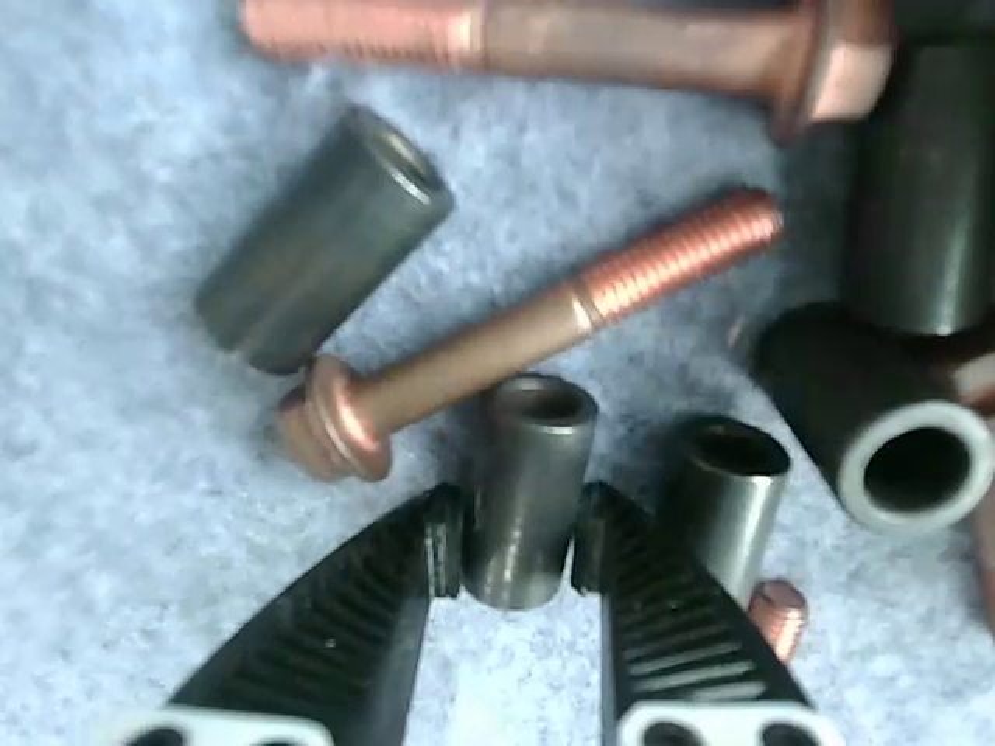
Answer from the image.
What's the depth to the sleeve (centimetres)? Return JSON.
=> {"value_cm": 9.6}
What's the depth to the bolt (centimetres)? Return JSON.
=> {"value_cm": 9.7}
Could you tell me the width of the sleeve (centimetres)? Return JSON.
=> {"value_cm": 1.5}
